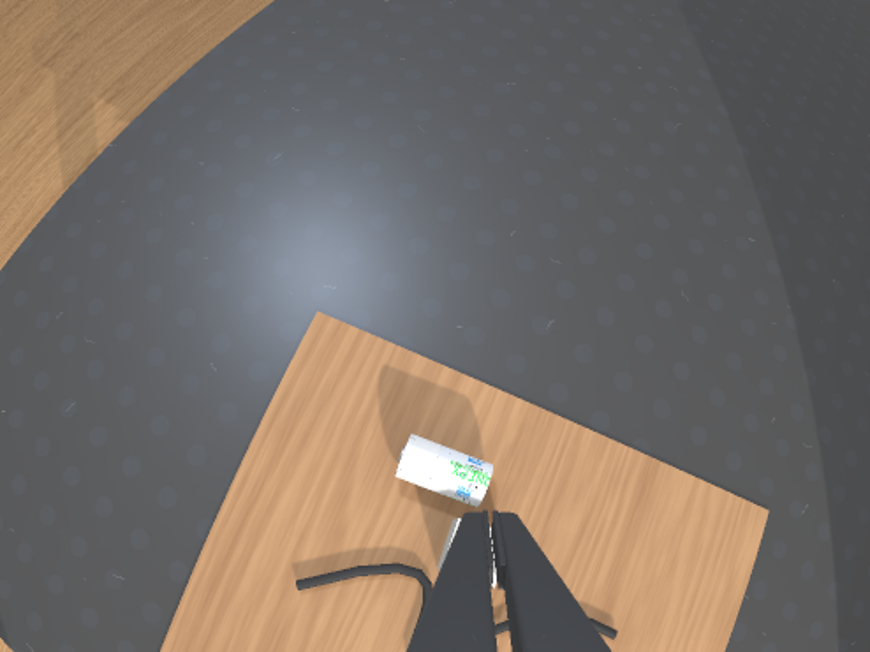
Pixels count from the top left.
side offset from the jaws to the surface at (802, 513): Right 24.5 cm.
lateral correction for the battery at (444, 471): Left 0.9 cm.
estimated depth of the battery at (444, 471): 31.7 cm.
tool tip to the surface at (802, 513) along axis: 21.0 cm.
end effector tip to the surface at (247, 619) distance: 25.6 cm.
vertical aim offset for the surface at (249, 600), gripper frame: Down 15.6 cm.
